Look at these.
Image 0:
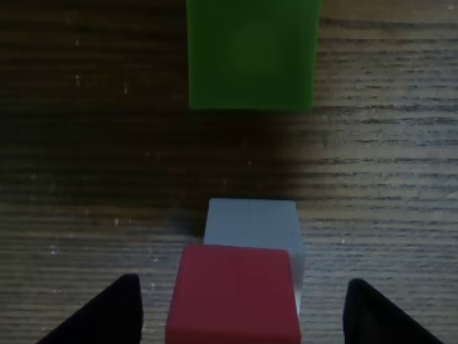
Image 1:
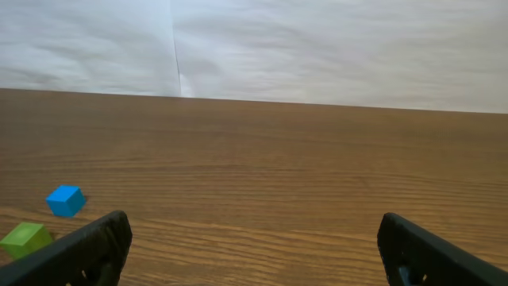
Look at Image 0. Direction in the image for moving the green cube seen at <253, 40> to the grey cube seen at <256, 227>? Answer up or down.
down

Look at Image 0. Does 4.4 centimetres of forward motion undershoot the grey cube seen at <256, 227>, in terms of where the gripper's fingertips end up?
no

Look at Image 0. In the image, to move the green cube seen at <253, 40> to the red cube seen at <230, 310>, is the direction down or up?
down

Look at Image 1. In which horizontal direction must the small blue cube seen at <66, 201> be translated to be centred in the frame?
right

